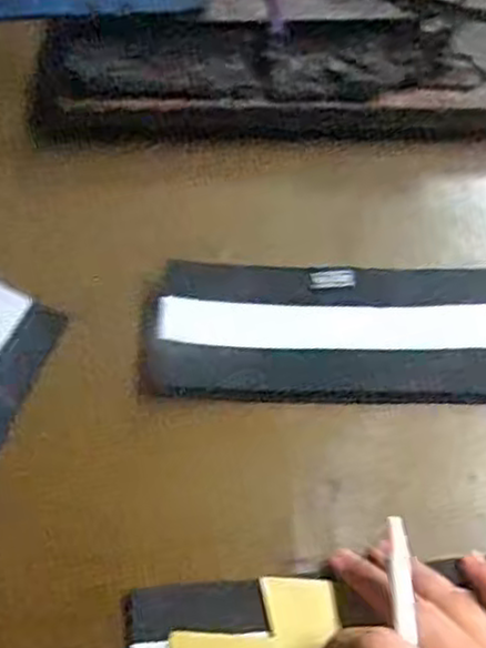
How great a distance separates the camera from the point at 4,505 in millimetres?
395

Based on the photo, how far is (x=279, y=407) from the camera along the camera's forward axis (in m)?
0.424

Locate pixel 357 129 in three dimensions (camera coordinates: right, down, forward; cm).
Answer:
(7.1, -12.1, 51.7)

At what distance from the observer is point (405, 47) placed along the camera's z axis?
50.7 cm

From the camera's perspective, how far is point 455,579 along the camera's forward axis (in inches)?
14.29

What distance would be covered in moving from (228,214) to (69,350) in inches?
5.35

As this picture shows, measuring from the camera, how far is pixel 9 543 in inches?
15.39

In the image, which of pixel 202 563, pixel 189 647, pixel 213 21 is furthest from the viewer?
pixel 213 21

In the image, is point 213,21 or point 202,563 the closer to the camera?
point 202,563

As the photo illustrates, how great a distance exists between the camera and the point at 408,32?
504mm

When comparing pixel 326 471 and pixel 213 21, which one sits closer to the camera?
pixel 326 471

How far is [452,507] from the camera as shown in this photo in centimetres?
39.1

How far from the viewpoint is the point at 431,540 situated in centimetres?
38.1

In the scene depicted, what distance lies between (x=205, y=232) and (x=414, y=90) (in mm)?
156

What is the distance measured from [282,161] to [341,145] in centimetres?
3.8

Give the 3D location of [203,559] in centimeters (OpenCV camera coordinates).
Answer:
(-2.0, 12.1, 39.7)

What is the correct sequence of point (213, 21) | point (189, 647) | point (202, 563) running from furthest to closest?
point (213, 21) > point (202, 563) > point (189, 647)

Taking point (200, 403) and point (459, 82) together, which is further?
point (459, 82)

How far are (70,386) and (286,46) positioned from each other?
9.84 inches

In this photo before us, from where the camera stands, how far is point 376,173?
513 mm

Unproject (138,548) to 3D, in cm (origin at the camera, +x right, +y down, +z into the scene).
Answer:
(-5.5, 11.8, 40.2)

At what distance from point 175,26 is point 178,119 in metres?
0.054

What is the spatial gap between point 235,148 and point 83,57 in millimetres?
111
